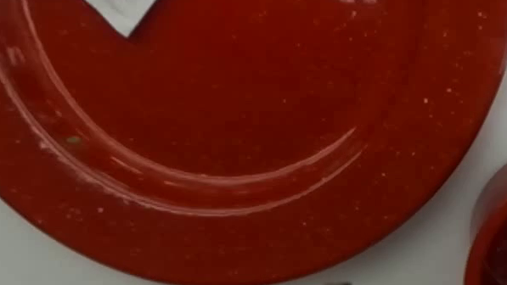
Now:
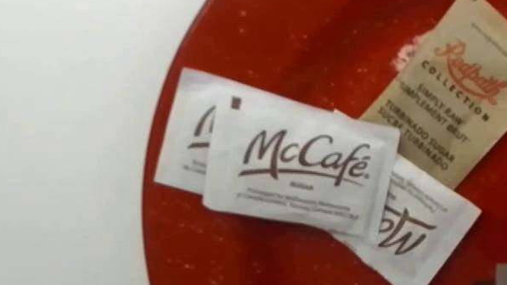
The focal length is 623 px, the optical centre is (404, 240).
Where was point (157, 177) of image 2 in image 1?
out of view
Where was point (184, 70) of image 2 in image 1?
out of view
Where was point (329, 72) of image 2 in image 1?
out of view
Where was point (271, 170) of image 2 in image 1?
out of view
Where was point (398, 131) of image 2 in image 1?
out of view
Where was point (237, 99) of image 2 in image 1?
out of view
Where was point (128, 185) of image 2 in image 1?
out of view
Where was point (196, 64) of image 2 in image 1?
out of view
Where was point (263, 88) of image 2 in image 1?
out of view
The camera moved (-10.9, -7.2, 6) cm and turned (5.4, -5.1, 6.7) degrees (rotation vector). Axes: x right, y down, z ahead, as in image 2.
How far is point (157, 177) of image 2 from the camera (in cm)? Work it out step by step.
In image 1: out of view, so can't triangulate
Depth by eye ≈ 21.6 cm
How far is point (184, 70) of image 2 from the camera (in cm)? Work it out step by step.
In image 1: out of view, so can't triangulate
Depth by eye ≈ 20.6 cm
